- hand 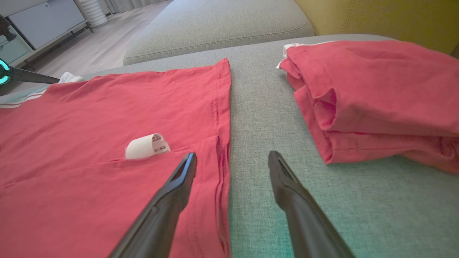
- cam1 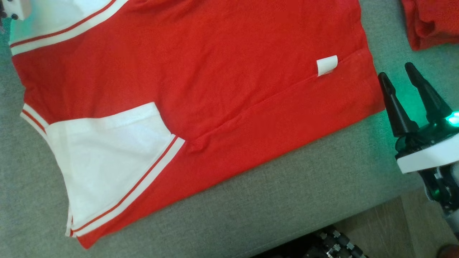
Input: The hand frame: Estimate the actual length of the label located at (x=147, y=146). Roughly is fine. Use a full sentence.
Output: Along its longest axis, the label located at (x=147, y=146) measures 3 cm.
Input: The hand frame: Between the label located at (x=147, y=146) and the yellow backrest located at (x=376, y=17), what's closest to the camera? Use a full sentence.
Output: Of the label located at (x=147, y=146) and the yellow backrest located at (x=376, y=17), nearest the camera position is the label.
